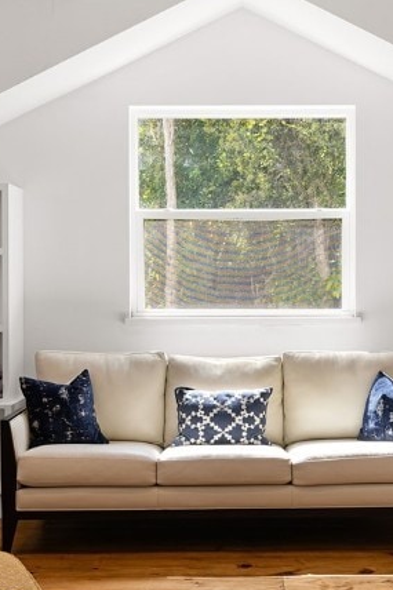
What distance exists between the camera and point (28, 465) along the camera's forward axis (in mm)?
4101

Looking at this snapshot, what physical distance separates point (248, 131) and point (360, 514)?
2.38 meters

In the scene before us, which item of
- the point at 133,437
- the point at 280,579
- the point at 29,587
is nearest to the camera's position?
the point at 29,587

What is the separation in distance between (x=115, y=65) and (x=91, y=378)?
1793 millimetres

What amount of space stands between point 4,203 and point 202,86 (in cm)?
135

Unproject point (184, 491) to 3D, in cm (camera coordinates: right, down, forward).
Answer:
(-6, 94, 409)

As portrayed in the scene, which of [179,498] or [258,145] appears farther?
[258,145]

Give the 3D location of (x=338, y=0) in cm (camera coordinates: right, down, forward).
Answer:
(70, -144, 414)

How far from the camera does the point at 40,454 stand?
4.11m

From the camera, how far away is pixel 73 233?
5.11 metres

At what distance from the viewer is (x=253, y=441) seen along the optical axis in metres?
4.33

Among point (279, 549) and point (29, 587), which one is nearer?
point (29, 587)

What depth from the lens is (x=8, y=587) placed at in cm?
228

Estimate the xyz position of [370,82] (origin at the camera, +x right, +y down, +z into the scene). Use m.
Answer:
(1.03, -1.26, 5.00)

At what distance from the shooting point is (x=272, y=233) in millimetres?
5163

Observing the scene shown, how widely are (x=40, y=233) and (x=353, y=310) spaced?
1.92m

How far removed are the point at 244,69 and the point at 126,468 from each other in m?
2.45

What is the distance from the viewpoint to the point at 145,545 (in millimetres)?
4241

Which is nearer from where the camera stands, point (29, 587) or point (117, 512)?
point (29, 587)

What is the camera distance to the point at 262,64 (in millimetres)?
5043

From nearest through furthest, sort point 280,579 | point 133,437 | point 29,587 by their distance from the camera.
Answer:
point 29,587 → point 280,579 → point 133,437

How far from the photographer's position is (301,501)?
405 centimetres

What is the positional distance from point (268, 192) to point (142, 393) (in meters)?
1.46
